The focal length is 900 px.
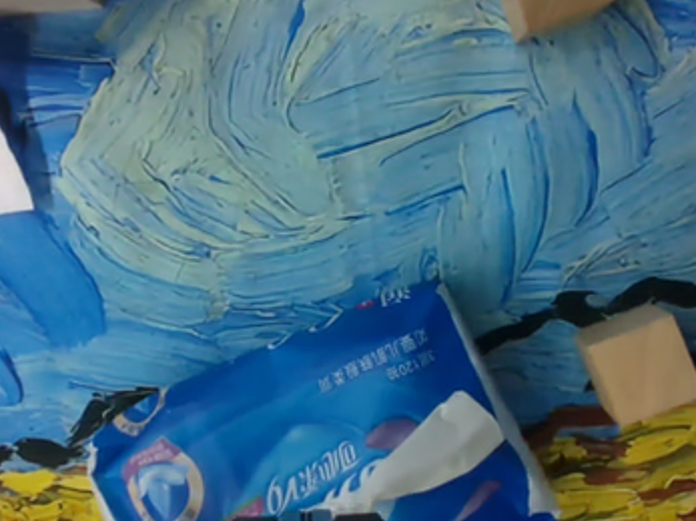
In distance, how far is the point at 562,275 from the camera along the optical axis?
1.090 feet

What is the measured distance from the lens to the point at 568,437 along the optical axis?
1.106 feet

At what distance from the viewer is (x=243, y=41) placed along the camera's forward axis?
331mm

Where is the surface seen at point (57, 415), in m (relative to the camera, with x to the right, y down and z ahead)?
(-0.112, 0.060, 0.346)

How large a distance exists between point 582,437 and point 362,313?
99mm

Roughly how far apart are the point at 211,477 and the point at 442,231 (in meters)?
0.120

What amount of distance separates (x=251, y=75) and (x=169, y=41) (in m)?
0.032

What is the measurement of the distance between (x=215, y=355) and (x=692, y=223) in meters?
0.181

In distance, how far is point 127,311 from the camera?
0.342m

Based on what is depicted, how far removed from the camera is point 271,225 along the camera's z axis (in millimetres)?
336

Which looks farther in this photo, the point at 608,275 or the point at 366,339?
the point at 608,275

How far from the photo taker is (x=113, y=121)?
33.3cm

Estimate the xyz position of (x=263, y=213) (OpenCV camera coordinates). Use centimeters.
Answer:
(-3.1, -1.8, 33.6)

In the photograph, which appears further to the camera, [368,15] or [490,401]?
[368,15]

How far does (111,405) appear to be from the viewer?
0.345 meters

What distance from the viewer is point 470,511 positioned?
303mm

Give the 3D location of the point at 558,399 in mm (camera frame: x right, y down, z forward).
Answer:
(78, 51, 336)

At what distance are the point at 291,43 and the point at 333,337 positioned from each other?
0.359ft

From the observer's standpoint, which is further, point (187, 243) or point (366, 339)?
point (187, 243)

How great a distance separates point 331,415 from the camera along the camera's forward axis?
293mm

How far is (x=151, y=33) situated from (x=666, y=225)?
0.651 ft
